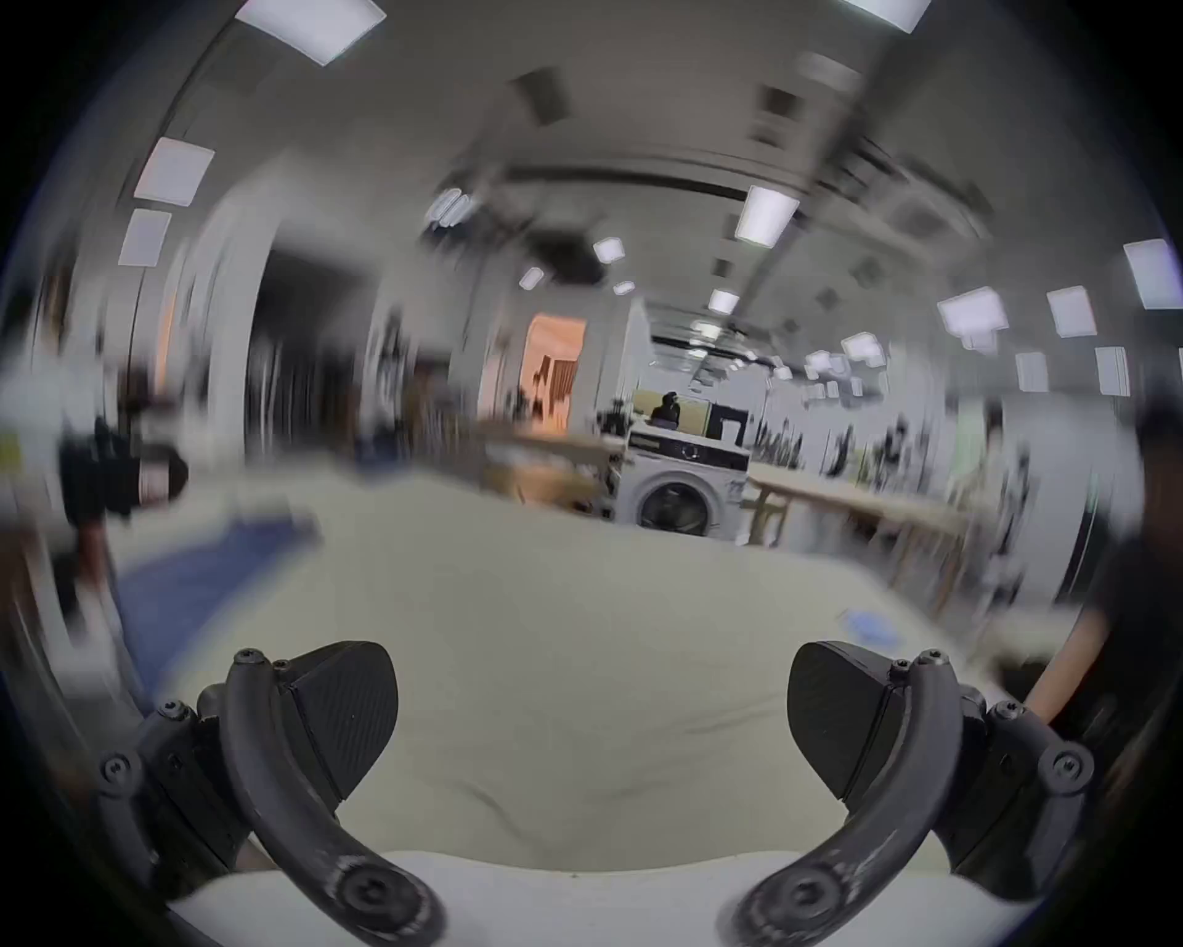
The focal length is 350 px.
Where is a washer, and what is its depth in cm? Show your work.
Pixel: (684, 484)
Edges: (621, 471), (742, 493)
Apparent size = √((742 - 621)² + (493 - 471)²) = 123 px
Real size ≈ 58.6 cm
Depth = focal length · real size / apparent size = 350 · 58.6 / 123 = 166.7 cm
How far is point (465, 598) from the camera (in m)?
0.654
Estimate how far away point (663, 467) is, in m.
1.590
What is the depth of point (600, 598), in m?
0.680
